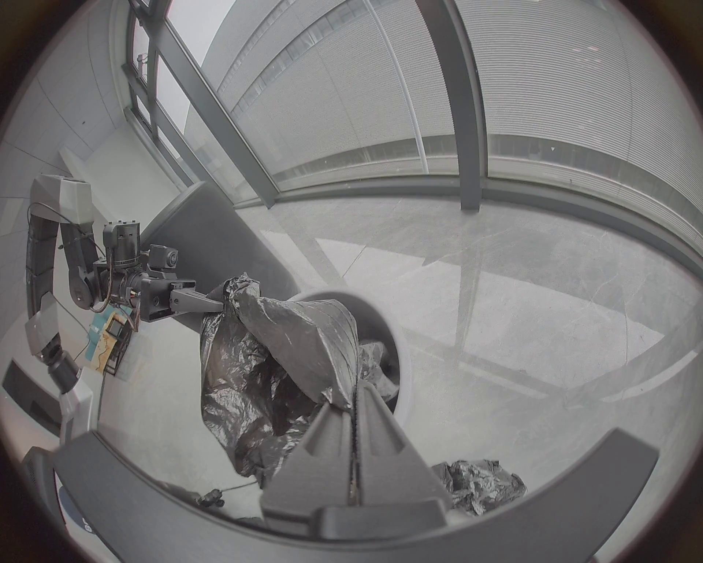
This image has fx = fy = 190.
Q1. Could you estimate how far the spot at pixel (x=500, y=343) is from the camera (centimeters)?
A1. 31.5

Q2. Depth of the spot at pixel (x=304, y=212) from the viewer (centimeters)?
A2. 108.4

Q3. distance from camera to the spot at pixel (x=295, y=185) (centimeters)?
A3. 126.2

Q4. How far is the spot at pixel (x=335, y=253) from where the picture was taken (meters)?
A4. 0.710

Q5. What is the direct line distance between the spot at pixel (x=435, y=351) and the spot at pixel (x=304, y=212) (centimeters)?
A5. 102.2

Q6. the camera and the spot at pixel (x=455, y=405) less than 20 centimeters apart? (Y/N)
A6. N

